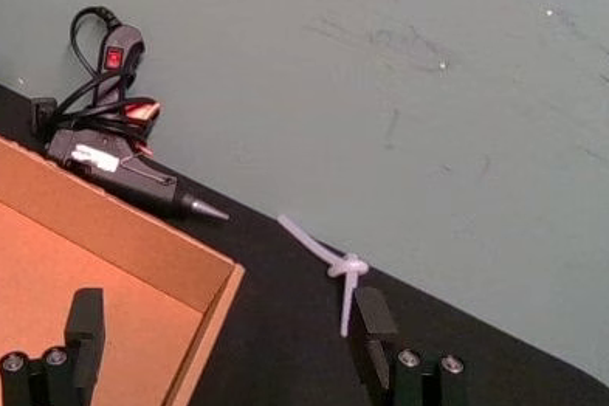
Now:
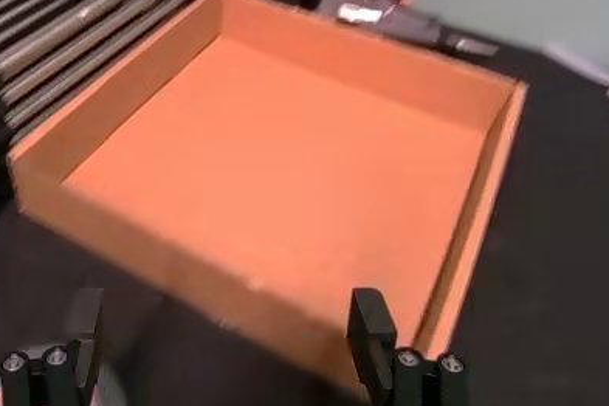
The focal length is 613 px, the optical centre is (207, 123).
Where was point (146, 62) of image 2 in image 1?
out of view
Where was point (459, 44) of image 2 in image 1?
[193, 205]
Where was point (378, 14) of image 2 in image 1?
[114, 161]
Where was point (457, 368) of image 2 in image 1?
on the gripper
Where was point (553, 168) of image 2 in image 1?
[266, 357]
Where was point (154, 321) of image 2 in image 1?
out of view
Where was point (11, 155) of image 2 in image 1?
out of view
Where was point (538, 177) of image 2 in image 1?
[249, 368]
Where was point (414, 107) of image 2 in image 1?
[133, 273]
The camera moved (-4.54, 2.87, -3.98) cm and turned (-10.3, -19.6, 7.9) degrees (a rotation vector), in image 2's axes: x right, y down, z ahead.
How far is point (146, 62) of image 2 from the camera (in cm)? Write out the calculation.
Match in image 1: out of view, so can't triangulate
Estimated depth: about 35.9 cm
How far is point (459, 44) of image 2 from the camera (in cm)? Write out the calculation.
Match in image 1: (193, 205)
Lens distortion: small
Corrected for the turn = (193, 205) rotated by (10.3, 19.6, -7.9) degrees = (413, 81)
Disparity in x = 413 - 459 = -46 px
Pixels from centre = 413 - 207 = 206 px
Depth = (focal length * move right - pixels from centre * move ahead) / disparity = (613 * (-4.54) - 206 * (-3.98)) / (-46) = (-2783.02 - (-819.88)) / (-46) = -1963.14 / (-46) = 42.7 cm
